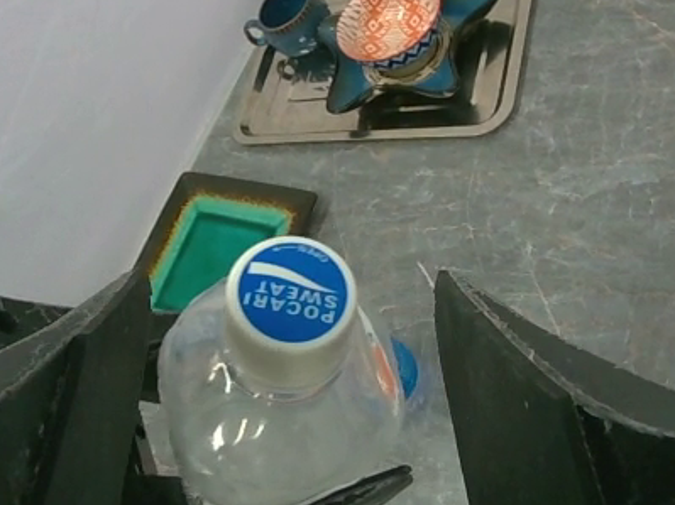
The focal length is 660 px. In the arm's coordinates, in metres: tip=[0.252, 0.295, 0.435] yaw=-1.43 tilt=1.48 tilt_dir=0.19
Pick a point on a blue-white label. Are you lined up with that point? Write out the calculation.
Blue-white label: pixel (291, 287)
Where the gripper would land if it went straight down: (292, 287)
Gap right in the image ≈ 0.000 m
Gap up in the image ≈ -0.001 m
Image right, in the arm's axes = (cos(yaw), sin(yaw)) = (cos(-1.43), sin(-1.43)) = (0.140, -0.990)
Image up, in the arm's axes = (-sin(yaw), cos(yaw)) = (0.990, 0.140)
Move = gap right × image right + gap up × image up = 0.000 × (0.140, -0.990) + (-0.001) × (0.990, 0.140) = (-0.001, 0.000) m
Goal = tip + move = (0.252, 0.295) + (-0.001, 0.000) = (0.251, 0.295) m
Distance to move = √((-0.001)² + 0.000²) = 0.001 m
Lined up (within 0.02 m)? 0.001 < 0.02, so yes
